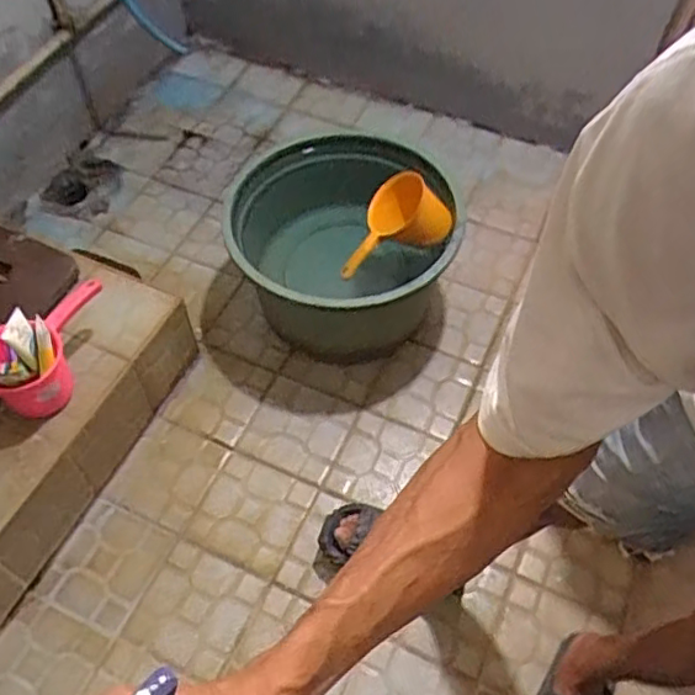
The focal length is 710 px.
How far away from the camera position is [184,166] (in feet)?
6.29

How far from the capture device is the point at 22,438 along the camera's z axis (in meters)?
1.24

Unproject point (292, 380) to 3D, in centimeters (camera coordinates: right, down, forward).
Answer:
(-11.7, 7.0, 151.1)

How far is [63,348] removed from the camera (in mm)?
1264

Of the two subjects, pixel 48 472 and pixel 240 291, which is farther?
pixel 240 291

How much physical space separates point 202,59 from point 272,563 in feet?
4.62

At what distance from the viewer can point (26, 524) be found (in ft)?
4.01

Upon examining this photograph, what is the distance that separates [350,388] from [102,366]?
49.9 cm

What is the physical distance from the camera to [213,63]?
6.761ft

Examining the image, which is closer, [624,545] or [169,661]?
[624,545]

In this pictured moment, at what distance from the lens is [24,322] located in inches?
46.33

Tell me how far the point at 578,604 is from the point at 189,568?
70.7 centimetres

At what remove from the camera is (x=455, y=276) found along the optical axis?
1613 mm

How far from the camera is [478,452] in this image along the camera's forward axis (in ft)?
1.45

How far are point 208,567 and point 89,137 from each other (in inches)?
48.00

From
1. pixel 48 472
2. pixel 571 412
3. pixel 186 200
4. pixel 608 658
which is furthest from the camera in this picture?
pixel 186 200

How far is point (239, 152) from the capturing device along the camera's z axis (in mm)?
1960

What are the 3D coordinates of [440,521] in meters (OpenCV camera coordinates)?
(0.055, 0.104, 0.422)

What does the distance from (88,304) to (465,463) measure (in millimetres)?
1017

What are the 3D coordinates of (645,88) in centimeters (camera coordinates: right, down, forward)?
(11.8, -10.3, 28.1)

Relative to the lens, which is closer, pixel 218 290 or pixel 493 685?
pixel 493 685

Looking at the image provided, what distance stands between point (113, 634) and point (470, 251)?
1107 mm

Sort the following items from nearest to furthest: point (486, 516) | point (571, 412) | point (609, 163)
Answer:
point (609, 163) → point (571, 412) → point (486, 516)
